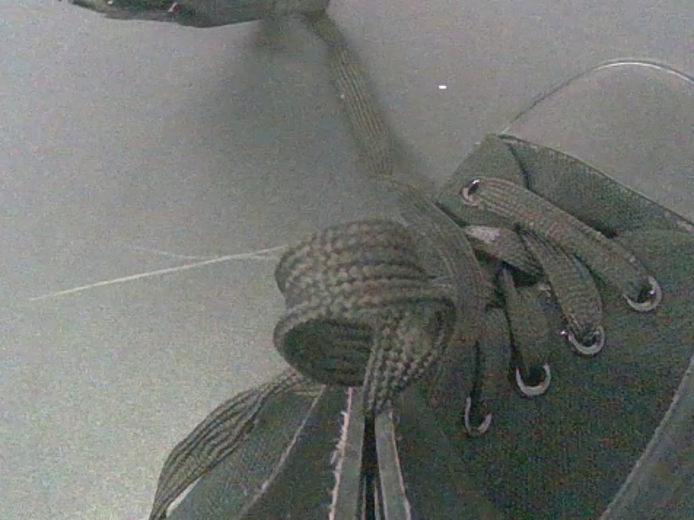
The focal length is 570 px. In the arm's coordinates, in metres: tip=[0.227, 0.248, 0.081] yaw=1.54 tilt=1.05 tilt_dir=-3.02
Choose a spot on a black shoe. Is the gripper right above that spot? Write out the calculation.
Black shoe: at (621, 322)
Going straight down, the gripper lands at: (369, 405)
Offset right in the image ≈ 0.049 m
Offset up in the image ≈ 0.024 m
Image right, in the arm's axes = (cos(yaw), sin(yaw)) = (cos(1.54), sin(1.54)) = (0.031, 1.000)
Image up, in the arm's axes = (-sin(yaw), cos(yaw)) = (-1.000, 0.031)
Move = offset right * image right + offset up * image up = 0.049 * (0.031, 1.000) + 0.024 * (-1.000, 0.031) = (-0.022, 0.050) m
Goal = tip + move = (0.227, 0.248) + (-0.022, 0.050) = (0.205, 0.298) m
Distance to move = sqrt((-0.022)^2 + 0.050^2) = 0.055 m
Lined up (within 0.02 m)? 0.055 >= 0.02, so no
